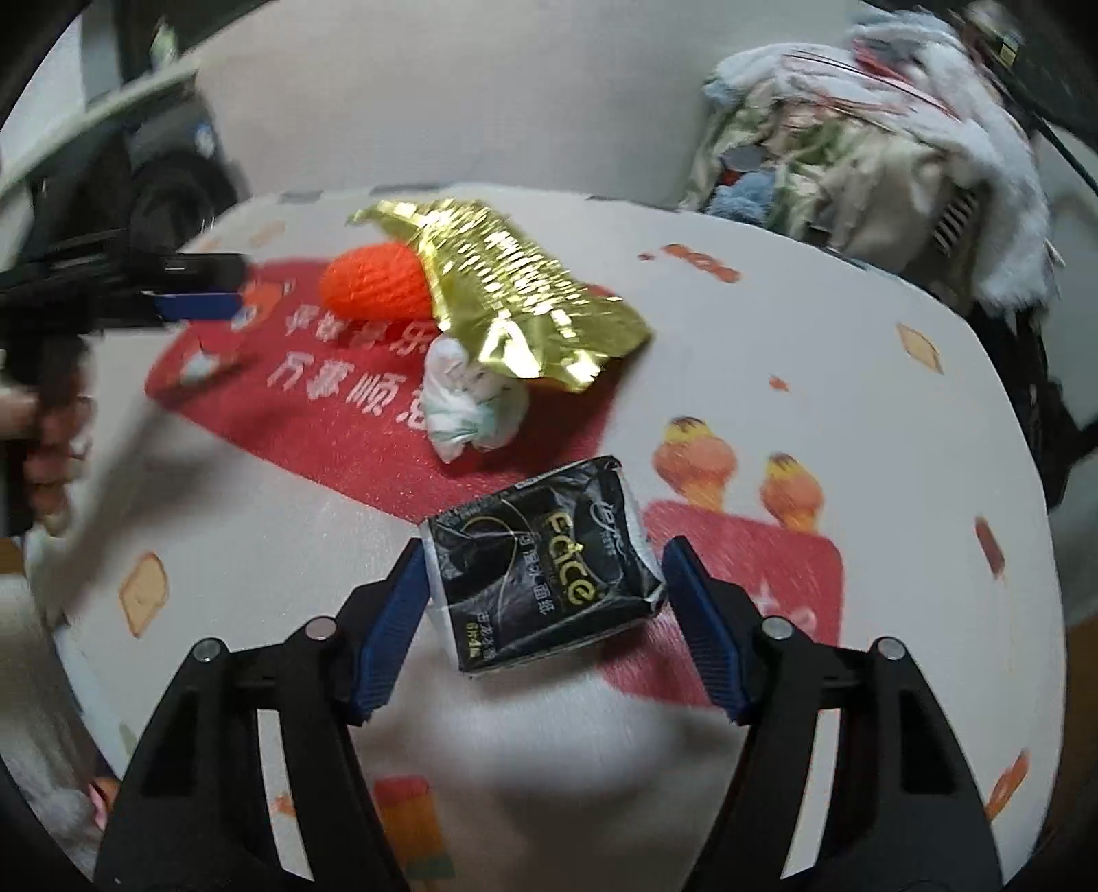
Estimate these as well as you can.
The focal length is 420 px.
> Judging by the image, how wide do you think the black packet is?
58 mm.
> Estimate the distance from the camera to the black packet.
108 mm.
> Checking: how far is the crumpled white wad from my camera right now?
160 mm.
> How far is the tabletop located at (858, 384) from me, looking through this camera?
202 mm.
